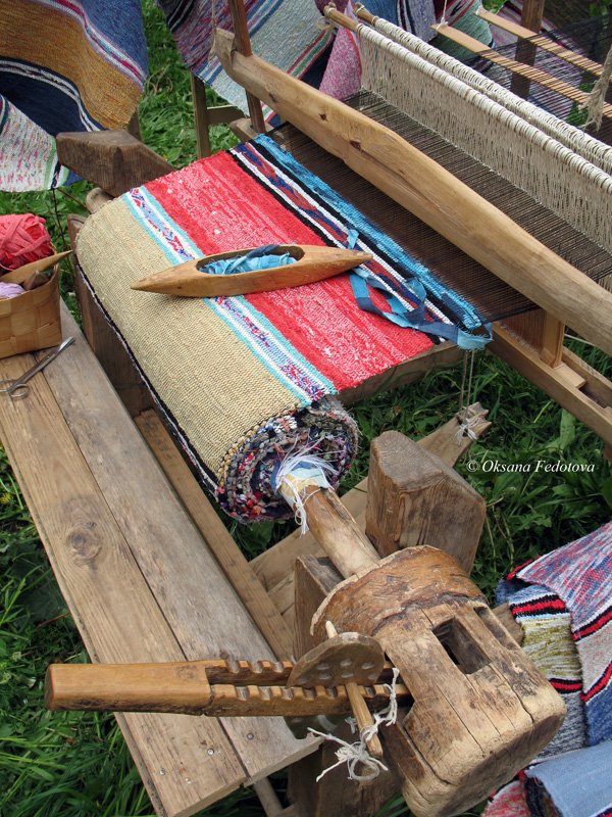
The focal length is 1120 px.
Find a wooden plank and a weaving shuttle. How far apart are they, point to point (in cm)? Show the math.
Wooden plank: at (167, 548), depth ≈ 190.8 cm
Weaving shuttle: at (255, 279), depth ≈ 183.3 cm
Offset in the image plane ≈ 47.6 cm
Depth offset = 190.8 - 183.3 = 7.5 cm
Total distance = √(offset in the image plane² + depth offset²) = √(47.6² + 7.5²) = 48.2 cm
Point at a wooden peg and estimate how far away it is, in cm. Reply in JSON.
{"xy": [360, 706], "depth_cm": 132.3}
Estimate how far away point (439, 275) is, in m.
1.892
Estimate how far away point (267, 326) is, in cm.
179.0
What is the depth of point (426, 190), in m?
1.821
